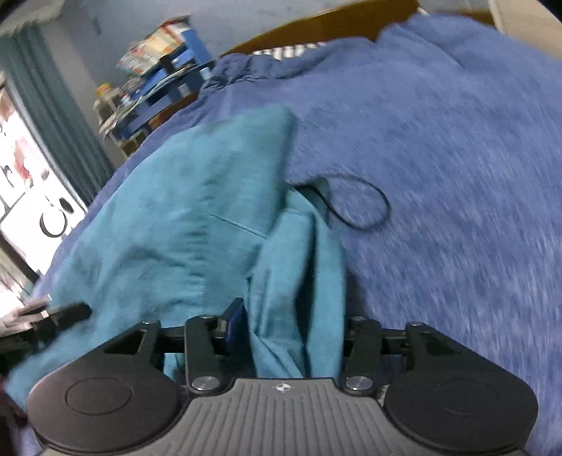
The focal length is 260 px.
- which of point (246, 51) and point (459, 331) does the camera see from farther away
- Point (246, 51)
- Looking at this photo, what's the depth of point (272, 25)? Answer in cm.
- Roughly 156 centimeters
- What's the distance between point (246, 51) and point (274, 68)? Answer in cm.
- Roughly 56 centimeters
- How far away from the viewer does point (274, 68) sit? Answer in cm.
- Roughly 146 centimeters
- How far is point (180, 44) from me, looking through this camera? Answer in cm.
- Roughly 162 centimeters
